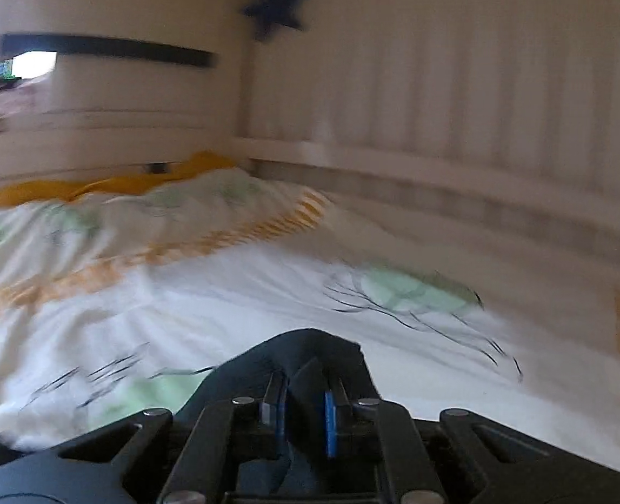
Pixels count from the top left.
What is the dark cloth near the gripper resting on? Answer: The white patterned cover
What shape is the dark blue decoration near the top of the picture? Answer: It is shaped like a star.
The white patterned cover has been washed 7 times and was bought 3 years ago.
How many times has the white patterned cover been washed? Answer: It has been washed 7 times.
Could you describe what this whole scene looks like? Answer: A rumpled white cover with pale green patches, dark branching lines and an orange striped band is spread out in front of pale panelled surfaces. A dark piece of cloth sits in the foreground by the black gripper, and a dark blue decoration is at the top. The picture is dim and partly blurred.
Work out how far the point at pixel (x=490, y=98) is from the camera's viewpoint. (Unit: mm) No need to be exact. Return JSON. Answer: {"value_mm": 875}
